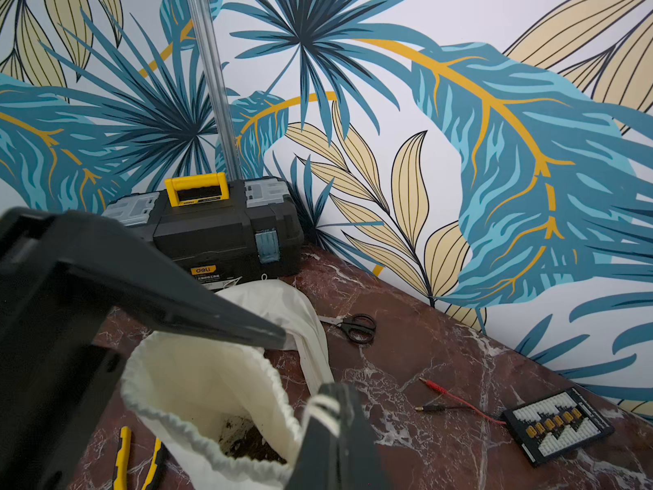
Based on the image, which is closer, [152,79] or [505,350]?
[505,350]

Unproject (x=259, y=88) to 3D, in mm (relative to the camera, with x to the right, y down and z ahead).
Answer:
(-164, -362, 682)

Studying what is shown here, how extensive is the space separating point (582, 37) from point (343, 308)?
0.547 m

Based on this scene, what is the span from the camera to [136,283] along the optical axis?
3.75 inches

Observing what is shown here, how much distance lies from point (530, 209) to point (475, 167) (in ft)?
0.343

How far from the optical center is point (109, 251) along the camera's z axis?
0.095 meters

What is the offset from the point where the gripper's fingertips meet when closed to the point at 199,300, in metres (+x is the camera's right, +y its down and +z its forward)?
(-0.050, -0.030, 0.006)

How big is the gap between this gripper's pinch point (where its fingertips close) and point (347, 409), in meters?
0.017

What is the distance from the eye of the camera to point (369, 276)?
2.289ft

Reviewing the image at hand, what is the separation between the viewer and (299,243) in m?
0.642

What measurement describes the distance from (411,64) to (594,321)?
49.4 cm

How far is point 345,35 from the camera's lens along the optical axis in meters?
0.493

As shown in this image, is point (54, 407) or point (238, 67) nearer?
point (54, 407)

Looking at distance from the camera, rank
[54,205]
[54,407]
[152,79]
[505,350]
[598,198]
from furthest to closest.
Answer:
[152,79] → [54,205] → [505,350] → [598,198] → [54,407]

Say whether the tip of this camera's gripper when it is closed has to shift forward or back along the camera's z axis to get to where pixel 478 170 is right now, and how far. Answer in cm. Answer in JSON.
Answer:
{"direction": "forward", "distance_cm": 35.4}

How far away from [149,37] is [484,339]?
94.3cm

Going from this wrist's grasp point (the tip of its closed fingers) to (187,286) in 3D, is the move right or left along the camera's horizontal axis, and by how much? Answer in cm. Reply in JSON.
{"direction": "left", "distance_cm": 5.4}

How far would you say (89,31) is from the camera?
0.546 m

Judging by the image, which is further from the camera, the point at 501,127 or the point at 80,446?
the point at 501,127

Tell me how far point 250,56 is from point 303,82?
16.9 cm

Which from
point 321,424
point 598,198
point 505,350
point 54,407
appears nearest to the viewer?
point 321,424

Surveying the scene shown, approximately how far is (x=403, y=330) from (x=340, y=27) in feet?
1.827

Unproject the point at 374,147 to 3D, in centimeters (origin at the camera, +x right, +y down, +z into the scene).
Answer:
(9.8, -18.6, 55.5)

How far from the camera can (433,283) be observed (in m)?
0.602

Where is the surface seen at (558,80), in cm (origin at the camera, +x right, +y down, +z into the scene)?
(30.4, -20.0, 34.4)

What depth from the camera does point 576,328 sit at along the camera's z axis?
45.4 cm

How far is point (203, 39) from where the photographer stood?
69.0cm
